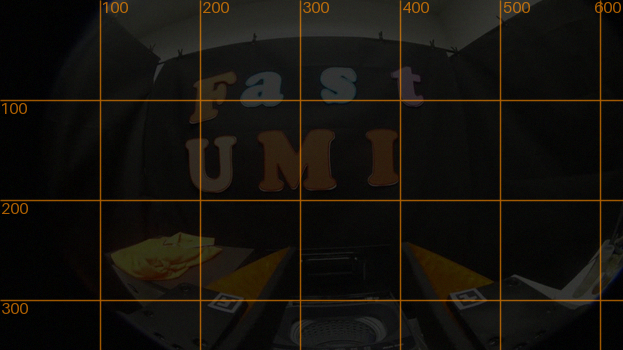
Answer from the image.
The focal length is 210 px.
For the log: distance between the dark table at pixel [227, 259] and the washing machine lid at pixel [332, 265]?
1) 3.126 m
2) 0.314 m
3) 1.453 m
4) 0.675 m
2) 0.314 m
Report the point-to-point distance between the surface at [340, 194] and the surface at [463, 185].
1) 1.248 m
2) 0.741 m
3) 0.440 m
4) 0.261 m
2) 0.741 m
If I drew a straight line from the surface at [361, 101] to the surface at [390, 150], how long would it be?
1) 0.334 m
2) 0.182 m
1) 0.334 m
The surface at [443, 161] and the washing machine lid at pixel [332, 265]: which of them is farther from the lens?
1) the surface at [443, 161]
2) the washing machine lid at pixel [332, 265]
1) the surface at [443, 161]
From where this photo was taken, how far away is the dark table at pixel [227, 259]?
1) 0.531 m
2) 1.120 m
1) 0.531 m
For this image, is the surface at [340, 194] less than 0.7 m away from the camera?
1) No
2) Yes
1) No
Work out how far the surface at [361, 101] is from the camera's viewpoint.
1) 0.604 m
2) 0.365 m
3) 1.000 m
3) 1.000 m
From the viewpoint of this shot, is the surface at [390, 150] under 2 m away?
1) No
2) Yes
2) Yes
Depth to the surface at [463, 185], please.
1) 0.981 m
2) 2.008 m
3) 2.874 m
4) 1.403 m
1) 0.981 m
